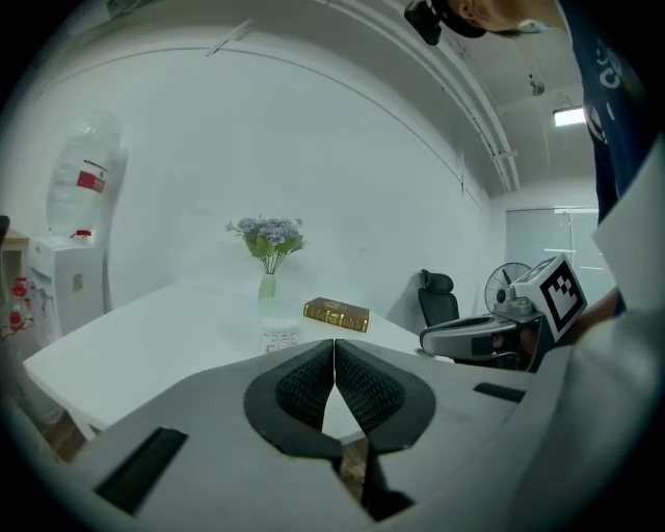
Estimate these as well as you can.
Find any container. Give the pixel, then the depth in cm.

(278, 335), 26 cm

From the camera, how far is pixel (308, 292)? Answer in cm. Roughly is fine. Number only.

76

